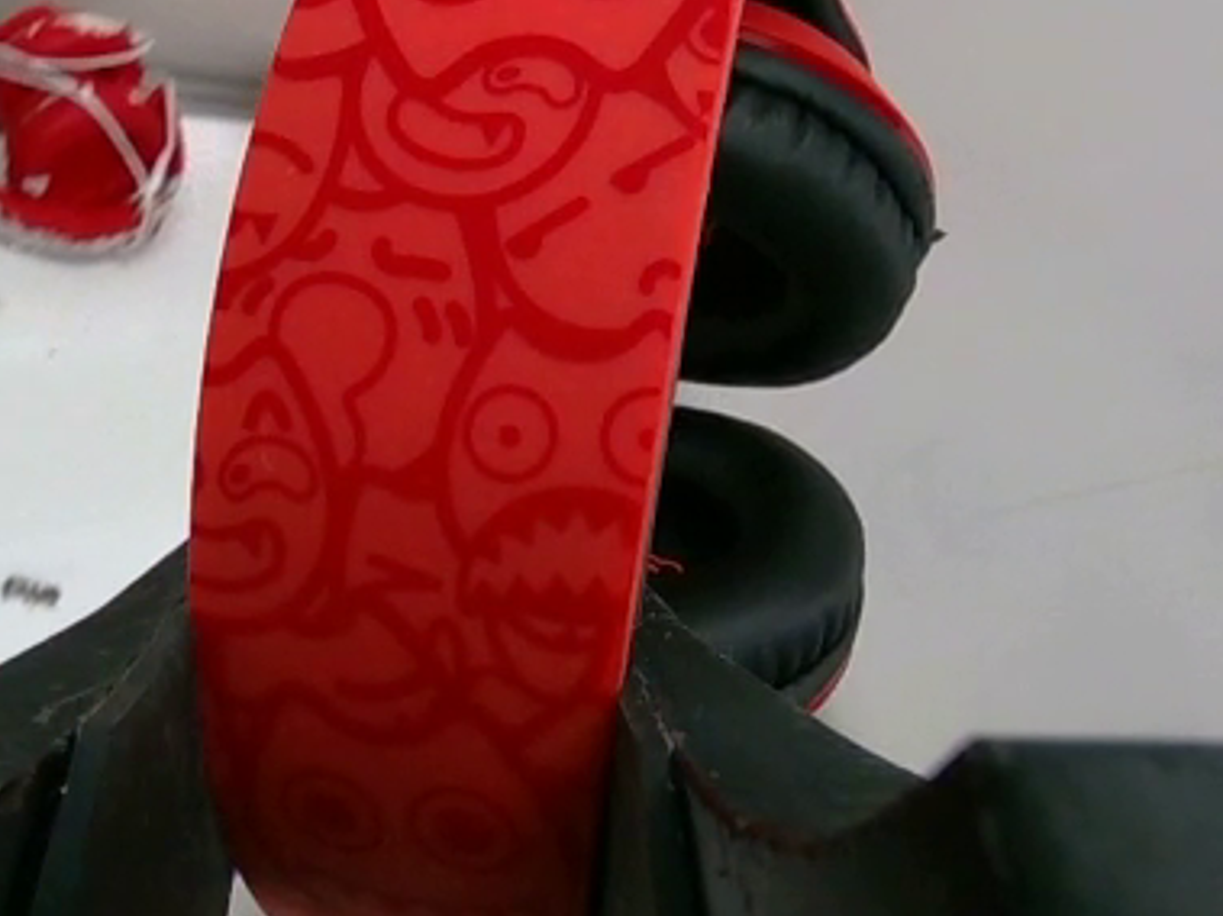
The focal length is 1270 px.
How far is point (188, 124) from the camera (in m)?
0.853
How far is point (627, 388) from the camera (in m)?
0.093
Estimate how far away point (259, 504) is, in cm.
10.4
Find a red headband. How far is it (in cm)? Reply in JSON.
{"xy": [485, 127], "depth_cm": 9.6}
